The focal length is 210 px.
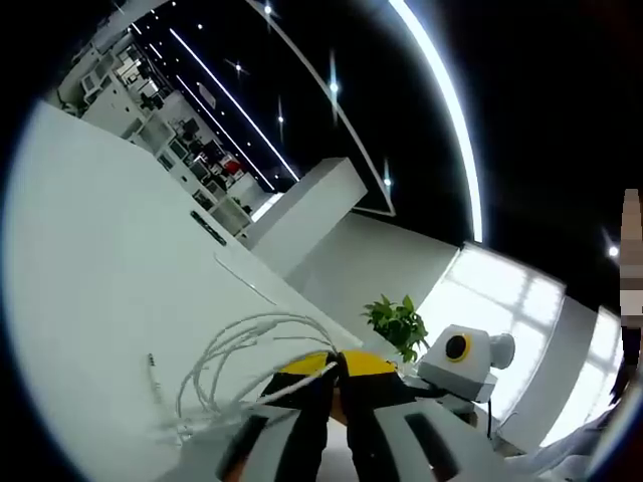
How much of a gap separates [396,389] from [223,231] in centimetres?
91.1

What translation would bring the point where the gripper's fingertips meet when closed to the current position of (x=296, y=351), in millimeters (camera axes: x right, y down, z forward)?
(-55, 113, 197)

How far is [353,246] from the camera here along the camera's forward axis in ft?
11.229

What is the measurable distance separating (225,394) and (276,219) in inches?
105.72

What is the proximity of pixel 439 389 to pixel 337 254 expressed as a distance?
3332mm

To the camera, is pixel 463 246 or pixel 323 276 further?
pixel 323 276

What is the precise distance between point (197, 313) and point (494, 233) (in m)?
2.998

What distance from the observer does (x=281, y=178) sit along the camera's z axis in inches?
193.38

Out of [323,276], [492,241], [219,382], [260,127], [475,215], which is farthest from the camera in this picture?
[260,127]

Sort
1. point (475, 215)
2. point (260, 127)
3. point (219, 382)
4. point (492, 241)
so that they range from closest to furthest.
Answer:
1. point (219, 382)
2. point (475, 215)
3. point (492, 241)
4. point (260, 127)

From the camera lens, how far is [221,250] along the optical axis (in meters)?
0.508

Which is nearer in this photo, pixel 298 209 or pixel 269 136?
pixel 298 209

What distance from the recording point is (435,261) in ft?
8.131

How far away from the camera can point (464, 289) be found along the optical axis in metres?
2.094

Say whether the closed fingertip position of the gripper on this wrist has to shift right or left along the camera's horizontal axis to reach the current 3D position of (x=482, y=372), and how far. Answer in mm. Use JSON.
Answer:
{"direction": "right", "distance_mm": 127}

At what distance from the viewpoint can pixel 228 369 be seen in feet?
0.470

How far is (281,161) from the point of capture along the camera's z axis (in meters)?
4.474

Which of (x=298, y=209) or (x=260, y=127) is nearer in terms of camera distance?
(x=298, y=209)

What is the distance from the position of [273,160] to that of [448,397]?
5545mm

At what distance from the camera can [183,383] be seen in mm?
85

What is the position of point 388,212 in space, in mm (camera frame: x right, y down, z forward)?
(926, -668, 3337)

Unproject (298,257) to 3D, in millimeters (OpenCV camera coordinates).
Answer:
(-455, 60, 2927)

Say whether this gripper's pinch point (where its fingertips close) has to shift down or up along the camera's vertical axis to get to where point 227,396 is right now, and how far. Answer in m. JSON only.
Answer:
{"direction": "down", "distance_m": 0.052}

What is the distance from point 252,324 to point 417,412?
0.279 m

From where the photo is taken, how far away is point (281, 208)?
9.247 ft

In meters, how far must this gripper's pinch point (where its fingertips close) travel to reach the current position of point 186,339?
0.115

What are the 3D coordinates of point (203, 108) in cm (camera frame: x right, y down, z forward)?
(-368.3, -415.0, 418.5)
